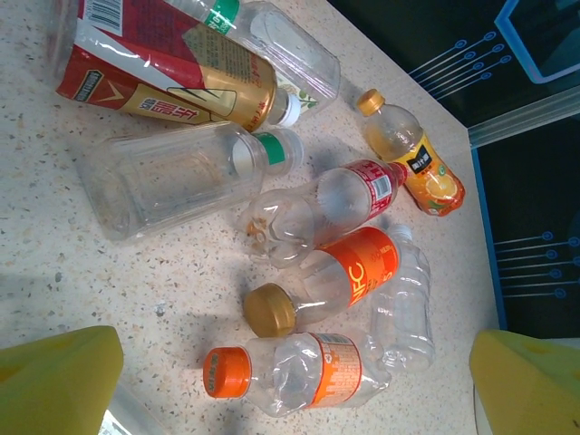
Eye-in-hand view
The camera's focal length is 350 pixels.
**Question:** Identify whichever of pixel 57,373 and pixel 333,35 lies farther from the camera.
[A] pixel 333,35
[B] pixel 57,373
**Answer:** A

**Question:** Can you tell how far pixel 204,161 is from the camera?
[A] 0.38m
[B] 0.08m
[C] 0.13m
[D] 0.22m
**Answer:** D

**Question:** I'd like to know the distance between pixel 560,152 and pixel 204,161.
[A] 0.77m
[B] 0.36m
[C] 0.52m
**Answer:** A

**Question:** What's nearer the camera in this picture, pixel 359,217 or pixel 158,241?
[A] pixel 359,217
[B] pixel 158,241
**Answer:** B

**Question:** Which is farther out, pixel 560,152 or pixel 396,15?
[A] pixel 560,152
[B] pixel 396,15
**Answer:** A

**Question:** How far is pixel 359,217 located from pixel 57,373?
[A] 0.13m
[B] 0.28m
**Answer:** B

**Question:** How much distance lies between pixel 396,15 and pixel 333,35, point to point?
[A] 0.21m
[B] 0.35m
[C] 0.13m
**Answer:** C

